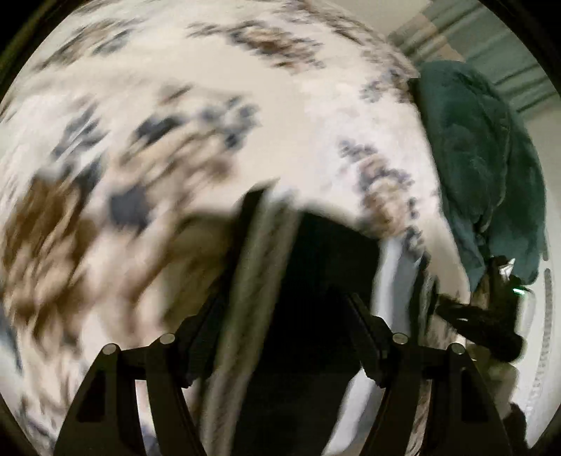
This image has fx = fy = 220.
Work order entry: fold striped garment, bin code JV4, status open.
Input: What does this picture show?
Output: Dark gripper fingers reach toward a bundle of black and grey striped cloth lying on a cream fabric with a floral pattern, with dark green material at the upper right.
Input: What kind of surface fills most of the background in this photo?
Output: Patterned floral fabric
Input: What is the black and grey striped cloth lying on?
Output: It is lying on the floral-patterned fabric.
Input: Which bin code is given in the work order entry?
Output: JV4
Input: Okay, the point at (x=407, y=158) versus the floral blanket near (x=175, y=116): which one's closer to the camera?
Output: The floral blanket near (x=175, y=116) is closer.
